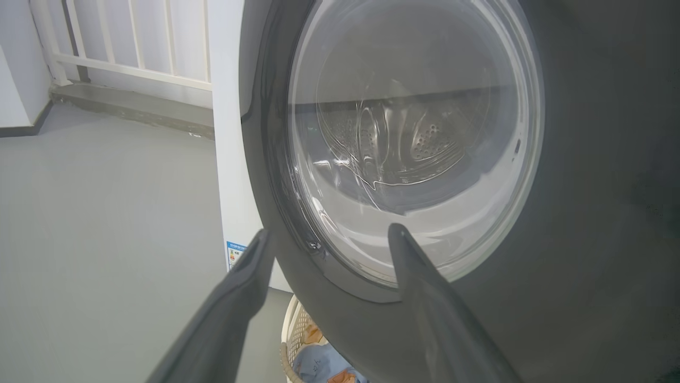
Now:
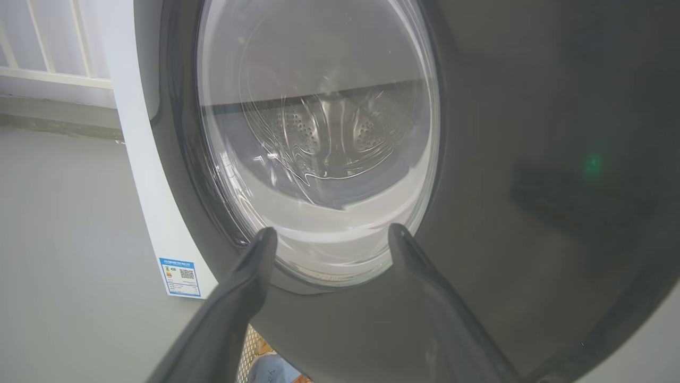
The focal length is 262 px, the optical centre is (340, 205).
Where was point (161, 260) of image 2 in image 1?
[228, 244]
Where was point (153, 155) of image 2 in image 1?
[237, 147]
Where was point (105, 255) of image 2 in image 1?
[176, 233]
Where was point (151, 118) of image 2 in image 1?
[242, 114]
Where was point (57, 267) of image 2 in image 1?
[137, 239]
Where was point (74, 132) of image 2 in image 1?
[155, 122]
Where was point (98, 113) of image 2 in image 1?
[176, 107]
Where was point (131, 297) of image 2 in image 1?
[196, 273]
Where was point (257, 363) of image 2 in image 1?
[303, 351]
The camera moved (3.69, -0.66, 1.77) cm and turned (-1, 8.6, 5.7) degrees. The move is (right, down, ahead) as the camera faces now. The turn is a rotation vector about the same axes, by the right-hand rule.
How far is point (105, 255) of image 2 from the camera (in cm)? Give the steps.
Same point in image 1: (176, 233)
Lens distortion: too large to triangulate
Depth ≈ 65.0 cm
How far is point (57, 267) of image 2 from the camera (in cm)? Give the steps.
Same point in image 1: (137, 239)
Lens distortion: too large to triangulate
Depth ≈ 59.2 cm
